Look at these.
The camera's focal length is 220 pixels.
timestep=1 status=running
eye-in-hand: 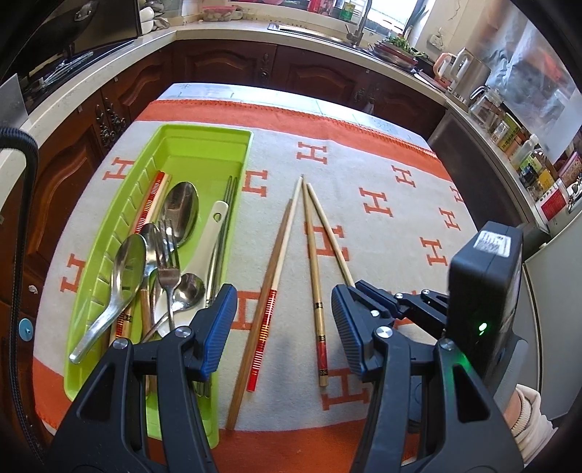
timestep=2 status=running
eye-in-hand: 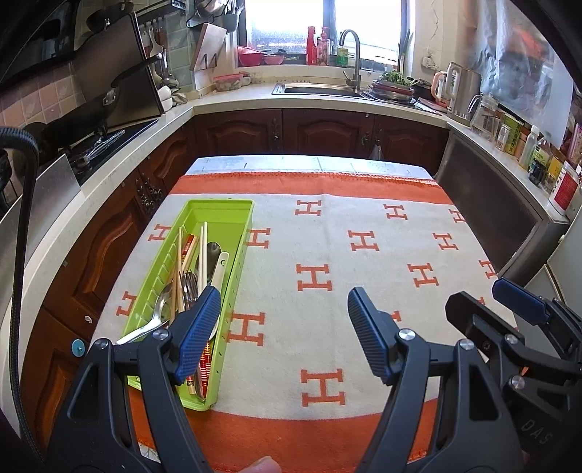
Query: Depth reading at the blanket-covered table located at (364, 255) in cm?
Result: 34.3 centimetres
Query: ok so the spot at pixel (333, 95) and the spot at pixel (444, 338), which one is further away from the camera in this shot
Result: The spot at pixel (333, 95)
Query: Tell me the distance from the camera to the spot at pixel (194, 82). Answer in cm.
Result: 85.6 centimetres
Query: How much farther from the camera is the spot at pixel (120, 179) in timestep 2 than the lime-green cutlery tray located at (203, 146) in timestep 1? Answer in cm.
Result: 14.5 centimetres
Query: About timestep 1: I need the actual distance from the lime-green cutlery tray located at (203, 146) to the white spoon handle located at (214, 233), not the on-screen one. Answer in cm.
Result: 14.2 centimetres
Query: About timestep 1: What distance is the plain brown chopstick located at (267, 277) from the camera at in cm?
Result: 21.0 centimetres
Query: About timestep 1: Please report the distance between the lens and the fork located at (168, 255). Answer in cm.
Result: 18.1 centimetres
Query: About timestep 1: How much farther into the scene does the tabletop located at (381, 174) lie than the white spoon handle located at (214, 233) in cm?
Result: 16.0 centimetres
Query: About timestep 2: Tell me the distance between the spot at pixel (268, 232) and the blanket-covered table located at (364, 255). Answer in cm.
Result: 16.4 centimetres
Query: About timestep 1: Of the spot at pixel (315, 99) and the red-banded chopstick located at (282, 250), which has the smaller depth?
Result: The red-banded chopstick located at (282, 250)
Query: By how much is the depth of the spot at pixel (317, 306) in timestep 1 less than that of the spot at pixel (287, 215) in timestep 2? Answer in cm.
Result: 21.1 centimetres
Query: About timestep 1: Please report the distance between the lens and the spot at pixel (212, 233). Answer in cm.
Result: 18.9 centimetres
